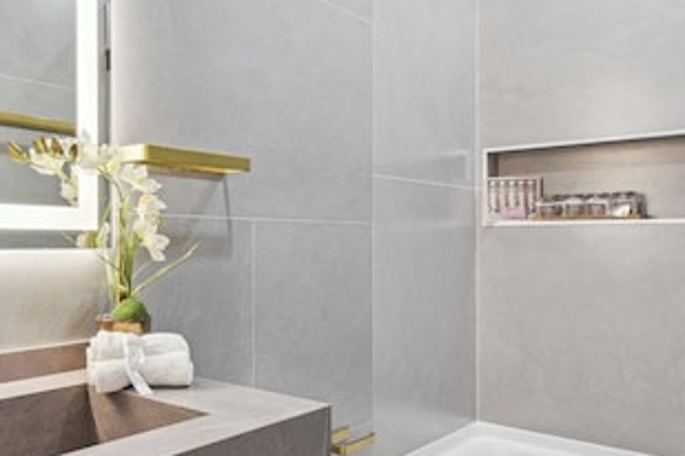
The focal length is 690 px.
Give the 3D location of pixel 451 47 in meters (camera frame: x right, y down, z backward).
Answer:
(0.38, -0.65, -2.68)

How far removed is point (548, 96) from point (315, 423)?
6.66 ft

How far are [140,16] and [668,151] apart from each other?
188 cm

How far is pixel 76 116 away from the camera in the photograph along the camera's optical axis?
4.29ft

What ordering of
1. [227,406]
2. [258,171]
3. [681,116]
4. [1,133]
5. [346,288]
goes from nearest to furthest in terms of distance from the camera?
[227,406] → [1,133] → [258,171] → [346,288] → [681,116]

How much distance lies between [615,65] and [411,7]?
0.75m

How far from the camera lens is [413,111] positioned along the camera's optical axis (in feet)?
7.90

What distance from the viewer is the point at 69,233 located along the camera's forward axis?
1284mm

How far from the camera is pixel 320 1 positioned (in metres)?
1.91

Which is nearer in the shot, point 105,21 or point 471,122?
point 105,21

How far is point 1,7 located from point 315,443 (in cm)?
93

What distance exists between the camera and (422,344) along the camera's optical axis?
8.01 feet

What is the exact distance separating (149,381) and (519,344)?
1912 millimetres

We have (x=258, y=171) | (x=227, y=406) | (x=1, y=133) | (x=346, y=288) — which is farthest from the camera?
(x=346, y=288)

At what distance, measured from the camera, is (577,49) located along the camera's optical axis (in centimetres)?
266

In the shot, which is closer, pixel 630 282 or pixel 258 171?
pixel 258 171

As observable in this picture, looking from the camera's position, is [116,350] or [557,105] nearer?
[116,350]

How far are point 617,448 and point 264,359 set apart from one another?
149cm

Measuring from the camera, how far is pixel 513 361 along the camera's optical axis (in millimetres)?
2742

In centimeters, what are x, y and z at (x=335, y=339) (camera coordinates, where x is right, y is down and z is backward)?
(-2, 31, -191)

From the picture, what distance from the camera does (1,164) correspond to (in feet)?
3.91

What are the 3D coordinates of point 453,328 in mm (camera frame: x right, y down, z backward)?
(403, 383, -2648)

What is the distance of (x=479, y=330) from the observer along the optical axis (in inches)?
111
